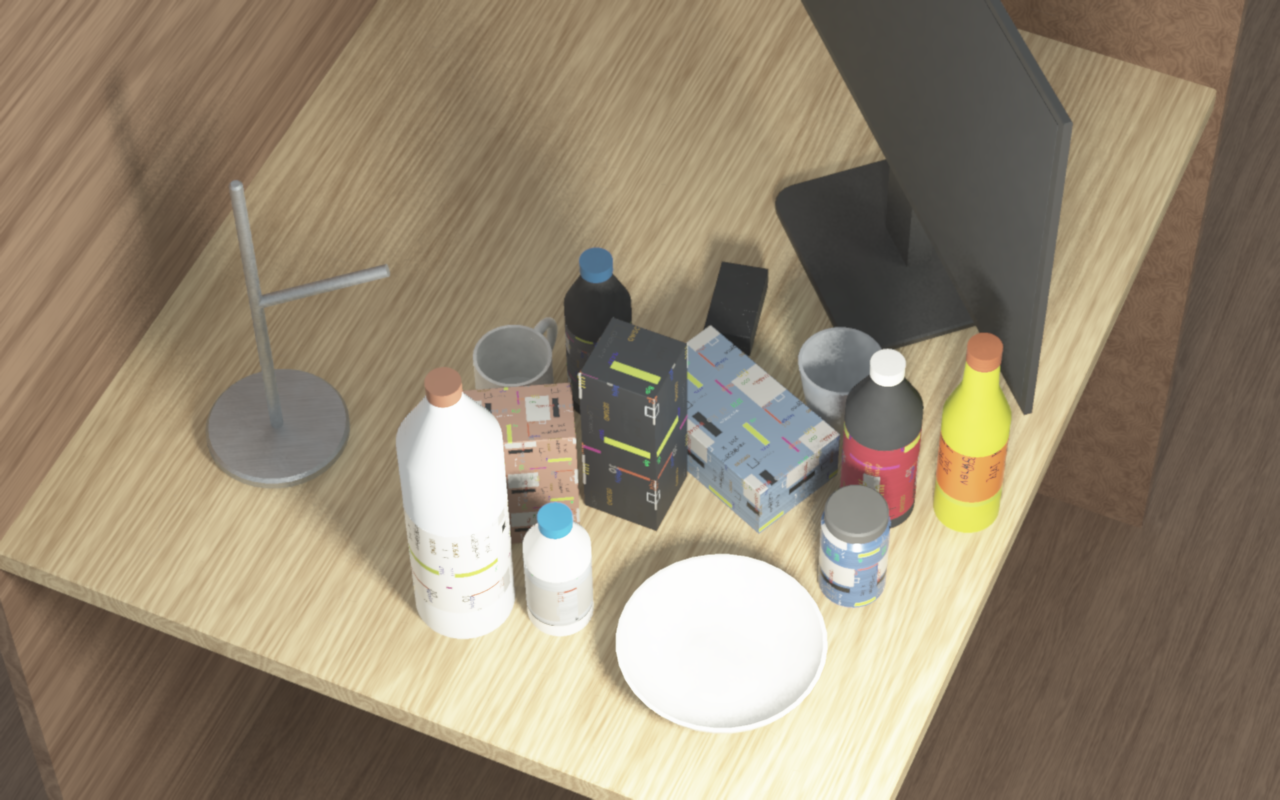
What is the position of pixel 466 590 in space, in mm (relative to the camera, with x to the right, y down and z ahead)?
(-149, 164, 2695)

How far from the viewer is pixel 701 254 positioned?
301.8cm

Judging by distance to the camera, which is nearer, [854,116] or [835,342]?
[835,342]

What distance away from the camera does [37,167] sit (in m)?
2.657

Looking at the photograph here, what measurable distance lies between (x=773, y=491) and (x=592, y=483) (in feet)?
0.534

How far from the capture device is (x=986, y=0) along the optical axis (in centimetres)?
253.8

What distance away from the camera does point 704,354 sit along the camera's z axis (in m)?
2.864

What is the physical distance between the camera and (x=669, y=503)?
111.38 inches

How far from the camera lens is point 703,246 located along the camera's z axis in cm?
302.5

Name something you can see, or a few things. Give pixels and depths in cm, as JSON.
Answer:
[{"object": "box", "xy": [738, 303], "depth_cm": 294.4}]

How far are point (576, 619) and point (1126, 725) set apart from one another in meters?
1.046

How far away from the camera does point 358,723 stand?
141.21 inches

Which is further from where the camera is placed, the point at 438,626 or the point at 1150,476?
the point at 1150,476

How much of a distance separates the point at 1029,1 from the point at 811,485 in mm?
627

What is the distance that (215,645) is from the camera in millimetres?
2772

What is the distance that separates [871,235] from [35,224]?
811mm

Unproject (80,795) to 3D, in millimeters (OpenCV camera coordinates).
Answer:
(-569, 402, 3186)
